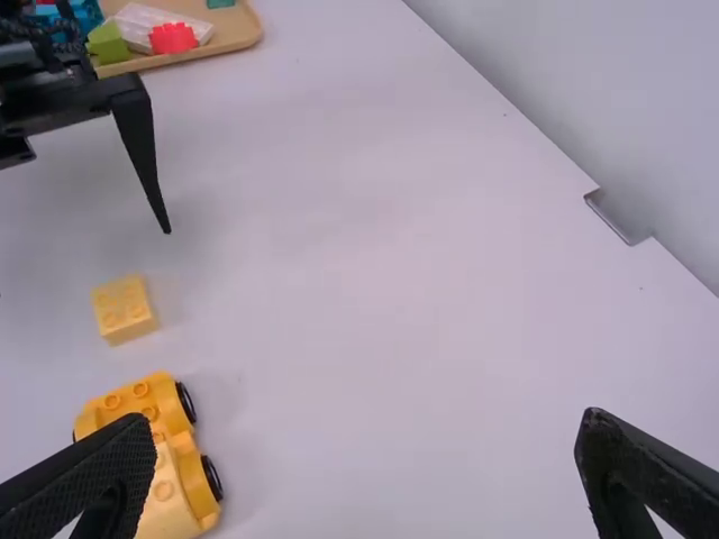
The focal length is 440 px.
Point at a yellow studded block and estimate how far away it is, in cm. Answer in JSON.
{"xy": [124, 311], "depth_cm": 28.8}
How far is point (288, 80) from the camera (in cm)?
46.5
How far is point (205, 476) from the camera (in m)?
0.233
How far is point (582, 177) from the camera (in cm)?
43.9
